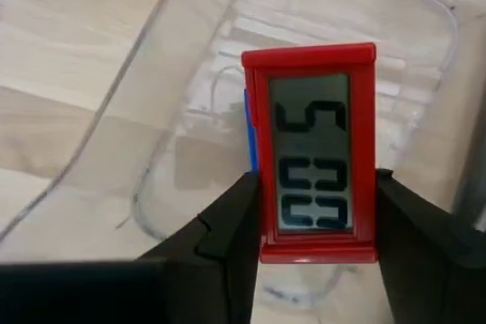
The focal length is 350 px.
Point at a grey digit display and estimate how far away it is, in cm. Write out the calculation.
Pixel: (309, 153)
Opposite edges: (309, 78), (312, 231)
Span in pixels = √((312 − 309)² + (231 − 78)²) = 153 px
True span ≈ 4.3 cm
Distance = focal length × true span ÷ span in pixels = 350 × 4.3 ÷ 153 = 9.8 cm
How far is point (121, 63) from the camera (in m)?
0.21
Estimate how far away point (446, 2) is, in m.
0.23
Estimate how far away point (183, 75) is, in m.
0.22
